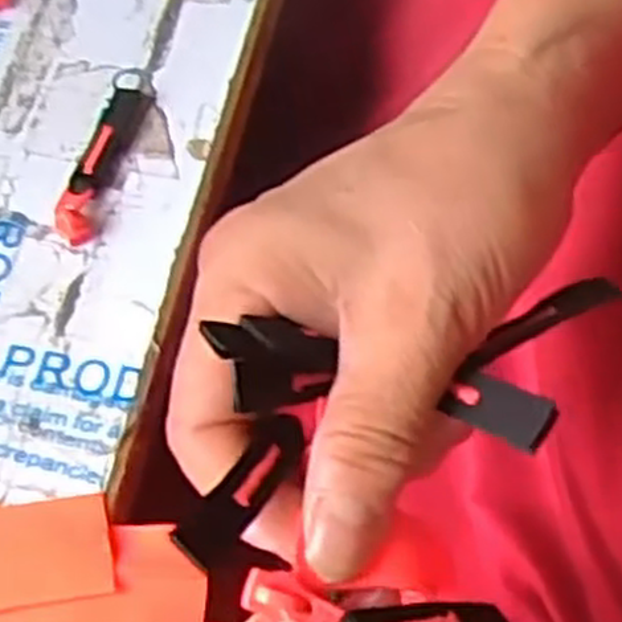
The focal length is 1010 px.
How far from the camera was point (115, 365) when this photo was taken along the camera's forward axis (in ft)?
1.120

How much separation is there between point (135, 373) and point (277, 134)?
0.163 metres

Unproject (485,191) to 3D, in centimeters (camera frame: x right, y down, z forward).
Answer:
(3.9, -2.7, 22.4)

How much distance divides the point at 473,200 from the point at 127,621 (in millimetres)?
169

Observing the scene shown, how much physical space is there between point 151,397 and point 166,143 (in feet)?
0.328

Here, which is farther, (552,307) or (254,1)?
(254,1)

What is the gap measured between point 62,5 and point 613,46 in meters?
0.244

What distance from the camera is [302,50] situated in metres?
0.471

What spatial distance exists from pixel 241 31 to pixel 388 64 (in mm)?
82

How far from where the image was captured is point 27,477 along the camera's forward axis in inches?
12.88

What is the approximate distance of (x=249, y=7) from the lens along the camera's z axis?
40.7 centimetres

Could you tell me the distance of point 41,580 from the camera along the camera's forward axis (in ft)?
1.015

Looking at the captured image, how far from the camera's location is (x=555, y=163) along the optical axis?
23.1 cm

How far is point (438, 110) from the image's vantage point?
0.775 ft

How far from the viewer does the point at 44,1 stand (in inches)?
16.19

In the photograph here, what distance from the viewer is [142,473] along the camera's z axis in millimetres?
328

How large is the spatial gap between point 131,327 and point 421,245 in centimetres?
15.5

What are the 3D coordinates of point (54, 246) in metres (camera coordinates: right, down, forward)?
(-0.091, -0.023, 0.363)

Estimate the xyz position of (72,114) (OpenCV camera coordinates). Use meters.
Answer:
(-0.090, -0.074, 0.387)

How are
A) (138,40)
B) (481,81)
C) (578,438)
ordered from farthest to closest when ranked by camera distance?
(138,40) > (578,438) > (481,81)

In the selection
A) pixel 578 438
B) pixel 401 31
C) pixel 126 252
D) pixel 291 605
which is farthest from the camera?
pixel 401 31

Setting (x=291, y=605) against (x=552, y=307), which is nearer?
(x=291, y=605)

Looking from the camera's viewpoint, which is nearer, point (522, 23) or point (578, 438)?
point (522, 23)
